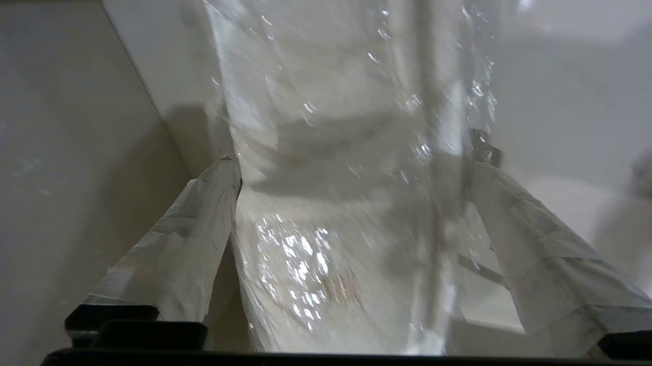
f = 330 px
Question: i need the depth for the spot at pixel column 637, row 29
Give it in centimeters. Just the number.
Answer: 11.5

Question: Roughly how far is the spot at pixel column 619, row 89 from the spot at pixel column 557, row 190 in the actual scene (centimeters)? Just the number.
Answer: 4.8

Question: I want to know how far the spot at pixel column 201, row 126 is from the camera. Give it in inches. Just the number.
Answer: 8.4

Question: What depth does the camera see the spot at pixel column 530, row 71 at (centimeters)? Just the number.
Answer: 13.3

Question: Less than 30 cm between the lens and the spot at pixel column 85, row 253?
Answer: yes

